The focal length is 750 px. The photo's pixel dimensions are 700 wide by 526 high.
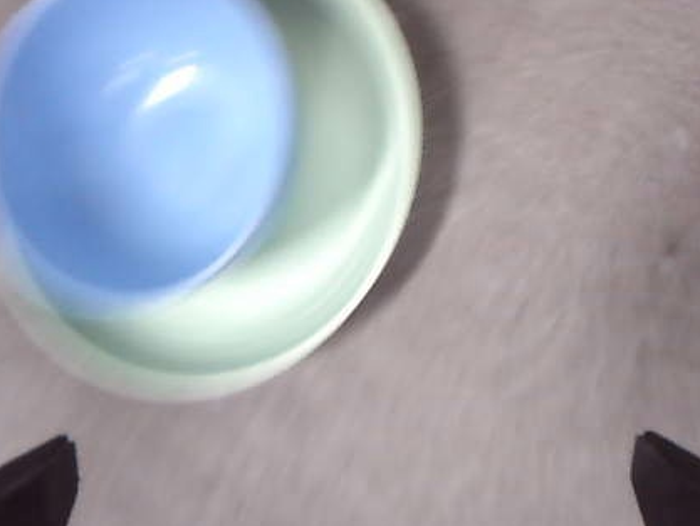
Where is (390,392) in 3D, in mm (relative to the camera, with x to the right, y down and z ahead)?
(16, 52, 304)

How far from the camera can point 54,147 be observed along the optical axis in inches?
12.91

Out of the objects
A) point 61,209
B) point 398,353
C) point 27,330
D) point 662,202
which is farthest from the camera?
point 27,330

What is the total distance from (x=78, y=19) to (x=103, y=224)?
0.277 feet

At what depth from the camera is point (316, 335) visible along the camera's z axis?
0.962 ft

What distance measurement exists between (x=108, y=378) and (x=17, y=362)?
2.01 inches

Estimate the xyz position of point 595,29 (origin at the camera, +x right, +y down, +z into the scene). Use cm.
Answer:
(9.4, -8.9, 29.2)

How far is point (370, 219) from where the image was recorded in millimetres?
304

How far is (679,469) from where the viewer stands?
10.5 cm

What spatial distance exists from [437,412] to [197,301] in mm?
115

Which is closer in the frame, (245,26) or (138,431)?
(245,26)

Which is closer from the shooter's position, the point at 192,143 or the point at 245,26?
the point at 245,26

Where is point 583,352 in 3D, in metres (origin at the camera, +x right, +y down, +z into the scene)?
(0.087, 0.033, 0.282)

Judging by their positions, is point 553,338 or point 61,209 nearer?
point 553,338

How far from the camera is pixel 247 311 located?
12.58 inches

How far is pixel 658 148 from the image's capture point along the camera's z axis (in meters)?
0.281

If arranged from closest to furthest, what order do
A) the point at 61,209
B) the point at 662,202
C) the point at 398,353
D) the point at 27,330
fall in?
the point at 662,202 → the point at 398,353 → the point at 61,209 → the point at 27,330

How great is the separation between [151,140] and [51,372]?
0.120 m

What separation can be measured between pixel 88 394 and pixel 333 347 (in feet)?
0.400

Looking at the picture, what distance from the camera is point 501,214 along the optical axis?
0.296 metres

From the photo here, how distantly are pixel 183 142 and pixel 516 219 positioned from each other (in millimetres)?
147

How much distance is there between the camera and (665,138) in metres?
0.281

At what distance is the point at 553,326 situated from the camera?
28.6cm
